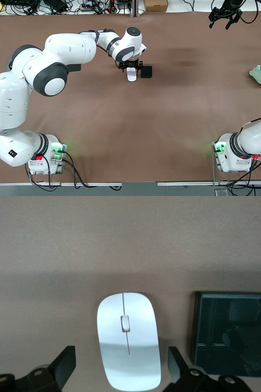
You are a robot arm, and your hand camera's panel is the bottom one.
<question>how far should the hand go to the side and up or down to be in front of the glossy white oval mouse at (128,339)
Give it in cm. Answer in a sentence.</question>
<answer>Depth aside, aligning with the glossy white oval mouse at (128,339) needs a move of 0.8 centimetres right and 2.4 centimetres up.</answer>
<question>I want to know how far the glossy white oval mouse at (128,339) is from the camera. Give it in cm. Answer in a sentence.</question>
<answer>The distance between the lens and the glossy white oval mouse at (128,339) is 14.4 centimetres.</answer>
